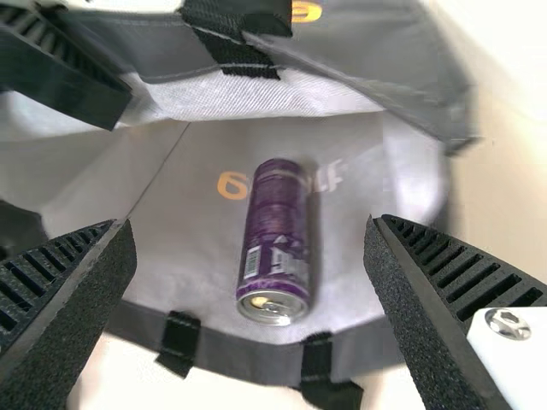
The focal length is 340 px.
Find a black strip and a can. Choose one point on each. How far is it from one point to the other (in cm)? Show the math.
Black strip: pixel (181, 335), depth: about 25.7 cm
Can: pixel (272, 294), depth: about 26.3 cm
Gap across the image: about 7.6 cm
Depth gap = 26.3 - 25.7 = 0.6 cm
Total distance = sqrt(gap across the image^2 + depth gap^2) = sqrt(7.6^2 + 0.6^2) = 7.6 cm
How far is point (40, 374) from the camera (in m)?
0.06
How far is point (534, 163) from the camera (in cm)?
33.8
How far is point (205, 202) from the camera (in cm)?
35.4
